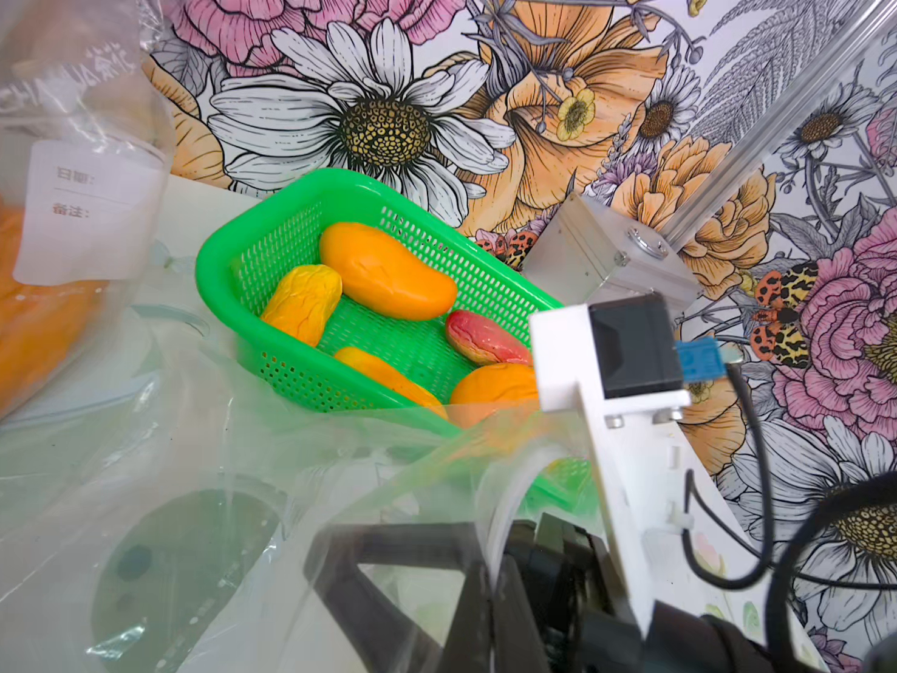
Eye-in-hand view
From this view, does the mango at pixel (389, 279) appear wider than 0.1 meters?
No.
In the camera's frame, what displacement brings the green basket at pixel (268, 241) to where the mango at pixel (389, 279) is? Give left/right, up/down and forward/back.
Right 0.079 meters, down 0.015 meters, forward 0.088 meters.
